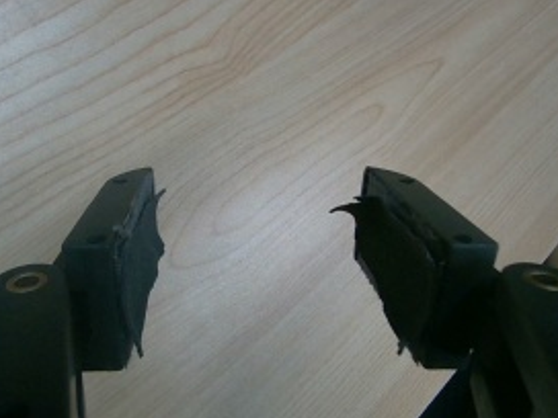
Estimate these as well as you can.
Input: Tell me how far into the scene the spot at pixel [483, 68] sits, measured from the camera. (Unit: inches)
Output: Close to 10 in.
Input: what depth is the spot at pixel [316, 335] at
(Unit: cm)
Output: Depth: 19 cm.
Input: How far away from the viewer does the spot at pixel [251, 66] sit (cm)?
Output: It's roughly 19 cm from the lens.
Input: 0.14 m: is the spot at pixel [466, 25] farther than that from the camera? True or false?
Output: True
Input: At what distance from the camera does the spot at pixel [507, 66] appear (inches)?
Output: Its depth is about 10 in.
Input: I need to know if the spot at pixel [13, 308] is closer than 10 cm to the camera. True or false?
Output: True
